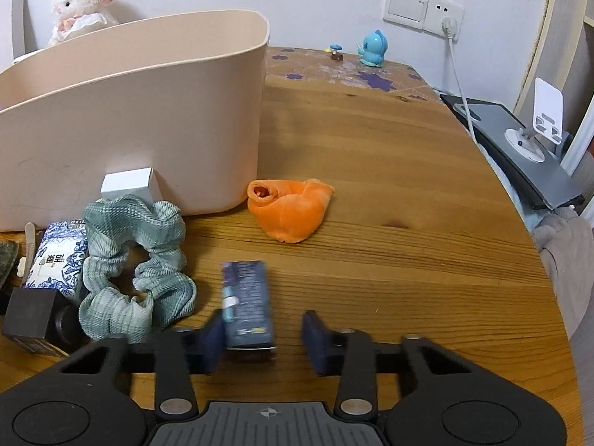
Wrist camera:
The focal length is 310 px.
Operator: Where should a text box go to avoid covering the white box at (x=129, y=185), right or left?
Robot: Right.
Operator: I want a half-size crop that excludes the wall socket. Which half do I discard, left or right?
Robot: Right.
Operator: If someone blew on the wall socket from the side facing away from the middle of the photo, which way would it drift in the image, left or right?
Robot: Left.
